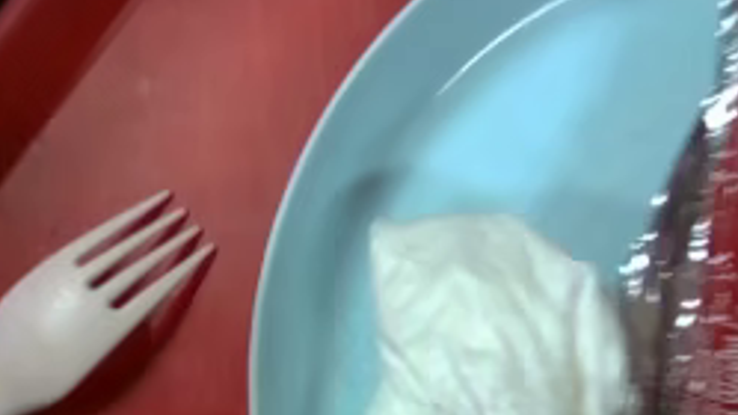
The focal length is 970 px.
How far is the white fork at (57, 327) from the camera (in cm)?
20.8
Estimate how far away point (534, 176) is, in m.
0.18
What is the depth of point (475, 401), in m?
0.16
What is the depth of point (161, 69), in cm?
20.6
